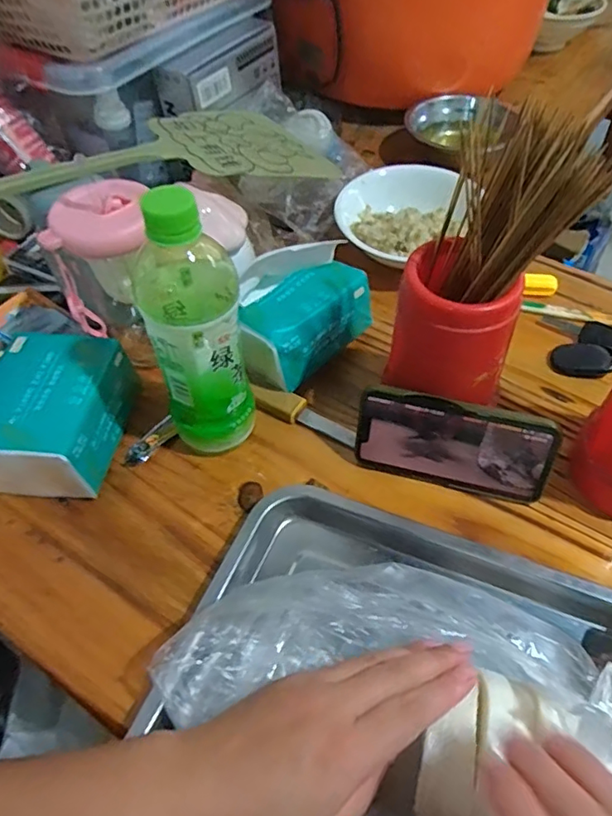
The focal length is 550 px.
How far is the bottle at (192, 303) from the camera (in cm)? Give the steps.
Edge pixels: (153, 188), (236, 448)
Physical size ≈ 19.3 cm
Apparent size = √((236 - 153)² + (448 - 188)²) = 273 px
Depth = focal length × physical size / apparent size = 550 × 19.3 / 273 = 38.9 cm
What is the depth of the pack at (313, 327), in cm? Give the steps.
Edge pixels: (243, 362), (368, 283)
Physical size ≈ 13.0 cm
Apparent size = √((368 - 243)² + (362 - 283)²) = 148 px
Depth = focal length × physical size / apparent size = 550 × 13.0 / 148 = 48.3 cm
